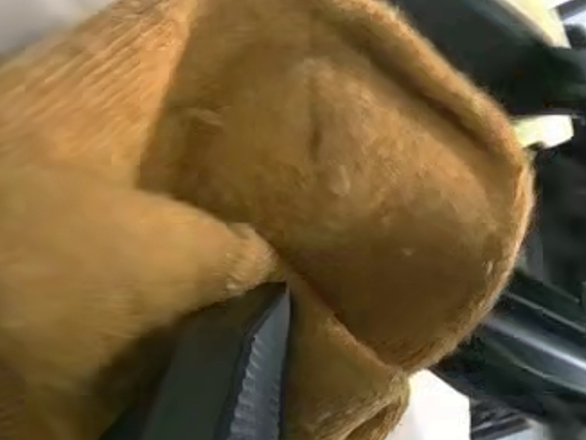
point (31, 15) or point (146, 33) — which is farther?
point (31, 15)

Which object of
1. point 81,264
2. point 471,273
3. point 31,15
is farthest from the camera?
point 31,15

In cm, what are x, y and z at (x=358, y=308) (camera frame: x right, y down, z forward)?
(1.0, 1.3, 10.5)

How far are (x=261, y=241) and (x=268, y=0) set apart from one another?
3.5cm

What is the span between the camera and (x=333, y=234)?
0.102 m

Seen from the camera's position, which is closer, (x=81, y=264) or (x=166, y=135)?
(x=81, y=264)

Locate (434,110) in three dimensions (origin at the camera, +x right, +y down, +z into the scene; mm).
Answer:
(21, -16, 103)

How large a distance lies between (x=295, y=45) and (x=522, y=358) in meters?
0.066

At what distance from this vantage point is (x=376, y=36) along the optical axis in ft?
0.333

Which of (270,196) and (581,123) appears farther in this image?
(581,123)

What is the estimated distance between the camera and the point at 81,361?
0.076m

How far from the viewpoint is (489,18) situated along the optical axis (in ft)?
0.505

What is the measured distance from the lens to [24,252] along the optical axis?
0.073 metres

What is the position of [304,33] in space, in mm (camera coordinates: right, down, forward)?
(2, -27, 105)

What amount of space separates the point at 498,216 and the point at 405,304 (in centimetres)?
1.9

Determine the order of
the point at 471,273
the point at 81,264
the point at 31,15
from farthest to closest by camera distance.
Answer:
the point at 31,15 → the point at 471,273 → the point at 81,264

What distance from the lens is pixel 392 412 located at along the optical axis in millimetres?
106

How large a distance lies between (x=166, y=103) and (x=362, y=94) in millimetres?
29

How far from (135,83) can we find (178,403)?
0.048 m

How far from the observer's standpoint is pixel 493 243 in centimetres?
9.7

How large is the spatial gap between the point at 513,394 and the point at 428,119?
0.184 feet

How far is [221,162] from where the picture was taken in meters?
0.106

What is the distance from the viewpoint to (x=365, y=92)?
102 millimetres
